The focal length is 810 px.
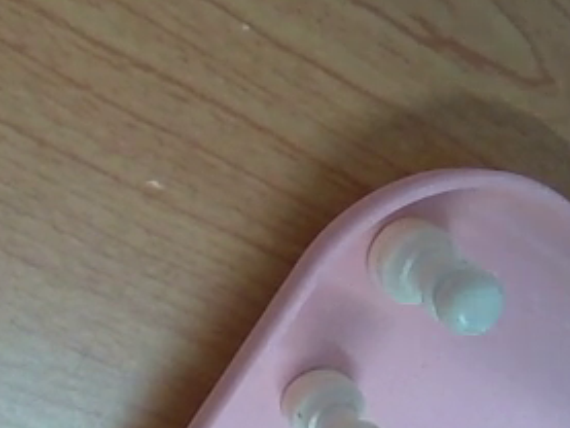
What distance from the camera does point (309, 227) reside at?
6.34 inches

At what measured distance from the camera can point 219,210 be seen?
153mm

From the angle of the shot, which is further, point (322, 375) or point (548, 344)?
point (548, 344)

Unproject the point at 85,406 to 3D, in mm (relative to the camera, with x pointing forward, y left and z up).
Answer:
(156, 40, -39)

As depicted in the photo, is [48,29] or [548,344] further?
[548,344]

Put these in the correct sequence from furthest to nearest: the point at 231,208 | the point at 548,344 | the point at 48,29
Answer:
the point at 548,344 > the point at 231,208 > the point at 48,29

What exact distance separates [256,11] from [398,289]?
5.7 cm

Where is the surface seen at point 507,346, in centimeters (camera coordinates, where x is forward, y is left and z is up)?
(18.3, -4.7, -2.9)

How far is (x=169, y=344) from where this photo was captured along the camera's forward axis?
6.23 inches

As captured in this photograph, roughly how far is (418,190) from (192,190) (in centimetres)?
4.0

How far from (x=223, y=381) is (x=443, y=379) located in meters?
0.053

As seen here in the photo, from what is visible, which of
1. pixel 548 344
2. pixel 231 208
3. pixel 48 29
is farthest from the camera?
pixel 548 344

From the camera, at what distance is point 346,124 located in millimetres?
157

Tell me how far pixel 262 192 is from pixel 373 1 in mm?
38

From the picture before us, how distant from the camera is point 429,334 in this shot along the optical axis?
0.175 meters

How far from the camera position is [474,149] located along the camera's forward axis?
0.168 m

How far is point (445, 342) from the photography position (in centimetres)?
17.7

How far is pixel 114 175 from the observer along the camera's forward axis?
5.67 inches

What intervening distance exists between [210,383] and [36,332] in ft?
0.126

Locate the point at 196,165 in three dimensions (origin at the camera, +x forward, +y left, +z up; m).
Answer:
(0.149, 0.016, 0.009)

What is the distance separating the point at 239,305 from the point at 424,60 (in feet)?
0.187

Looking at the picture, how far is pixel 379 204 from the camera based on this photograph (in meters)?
0.148

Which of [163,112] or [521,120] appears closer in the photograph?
[163,112]
